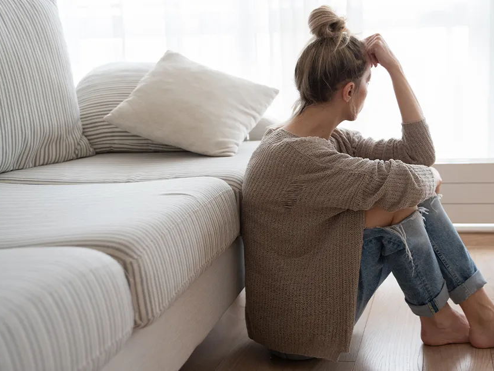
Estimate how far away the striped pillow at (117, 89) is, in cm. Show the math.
Endpoints: (77, 85), (183, 151)
Real span: about 40.0 cm
Span in the image = sqrt((183 - 77)^2 + (151 - 85)^2) = 125 px
Focal length: about 620 px
Depth = focal length * real span / span in the image = 620 * 40.0 / 125 = 198.4 cm
